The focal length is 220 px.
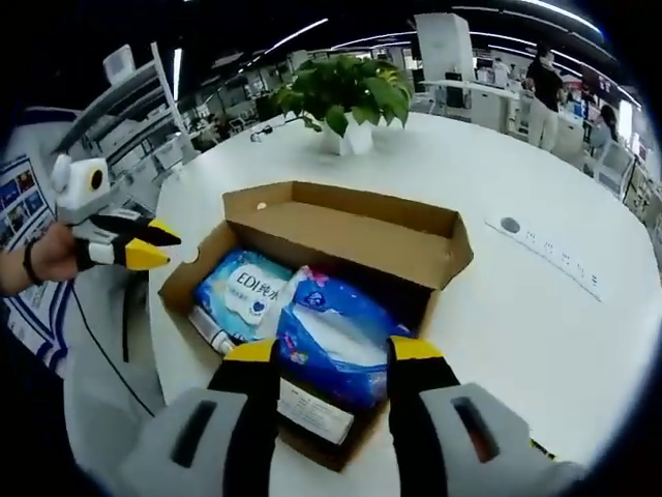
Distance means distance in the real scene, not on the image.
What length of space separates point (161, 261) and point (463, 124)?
3.179 feet

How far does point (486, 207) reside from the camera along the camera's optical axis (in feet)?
1.051

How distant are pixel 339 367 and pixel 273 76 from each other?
651.4 centimetres

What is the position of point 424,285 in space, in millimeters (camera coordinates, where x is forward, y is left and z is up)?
(156, -72, -32)

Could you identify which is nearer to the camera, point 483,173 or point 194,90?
point 483,173

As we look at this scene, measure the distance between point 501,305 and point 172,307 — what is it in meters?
0.431

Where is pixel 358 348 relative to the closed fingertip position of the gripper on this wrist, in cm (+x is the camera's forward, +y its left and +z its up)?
(3.5, -1.0, -2.9)

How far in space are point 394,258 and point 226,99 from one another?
247.70 inches

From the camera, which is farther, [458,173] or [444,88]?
[444,88]

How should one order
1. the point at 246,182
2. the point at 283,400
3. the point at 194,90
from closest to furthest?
1. the point at 283,400
2. the point at 246,182
3. the point at 194,90

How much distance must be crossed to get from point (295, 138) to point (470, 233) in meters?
0.768

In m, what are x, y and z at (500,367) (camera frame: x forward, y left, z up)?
(0.154, -0.182, -0.132)

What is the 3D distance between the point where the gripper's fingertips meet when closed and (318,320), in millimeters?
56

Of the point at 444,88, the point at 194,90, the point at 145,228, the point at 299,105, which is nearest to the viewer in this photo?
the point at 145,228

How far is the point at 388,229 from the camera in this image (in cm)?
28.1

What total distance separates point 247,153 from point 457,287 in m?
0.909

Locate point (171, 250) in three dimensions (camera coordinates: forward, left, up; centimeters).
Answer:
(44.4, 40.8, -1.4)

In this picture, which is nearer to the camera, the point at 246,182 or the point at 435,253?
the point at 435,253

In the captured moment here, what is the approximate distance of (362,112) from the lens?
1.386ft

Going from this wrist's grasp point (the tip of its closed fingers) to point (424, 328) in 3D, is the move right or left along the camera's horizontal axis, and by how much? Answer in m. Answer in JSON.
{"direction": "right", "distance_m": 0.053}

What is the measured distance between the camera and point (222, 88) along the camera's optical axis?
4.110m

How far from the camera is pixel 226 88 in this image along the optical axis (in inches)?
163.15

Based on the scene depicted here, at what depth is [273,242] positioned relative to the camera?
25.4 cm

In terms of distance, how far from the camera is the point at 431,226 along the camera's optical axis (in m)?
0.279

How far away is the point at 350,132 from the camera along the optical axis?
51.4 cm

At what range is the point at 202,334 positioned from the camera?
22.8 cm

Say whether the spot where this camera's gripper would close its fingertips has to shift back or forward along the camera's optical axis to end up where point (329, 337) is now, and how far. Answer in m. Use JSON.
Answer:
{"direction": "forward", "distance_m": 0.041}
